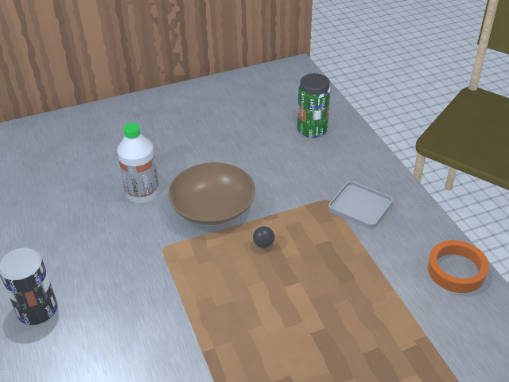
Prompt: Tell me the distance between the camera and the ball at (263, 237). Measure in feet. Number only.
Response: 4

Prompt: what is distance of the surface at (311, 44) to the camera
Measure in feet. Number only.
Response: 11

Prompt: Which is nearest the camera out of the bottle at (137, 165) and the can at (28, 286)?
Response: can

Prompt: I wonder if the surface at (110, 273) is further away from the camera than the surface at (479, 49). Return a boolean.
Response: False

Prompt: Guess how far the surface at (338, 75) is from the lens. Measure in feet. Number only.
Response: 10

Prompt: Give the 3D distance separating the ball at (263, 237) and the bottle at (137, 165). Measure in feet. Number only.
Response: 1

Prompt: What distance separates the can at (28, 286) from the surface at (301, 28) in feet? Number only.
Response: 3

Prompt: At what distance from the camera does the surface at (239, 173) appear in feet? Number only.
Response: 4

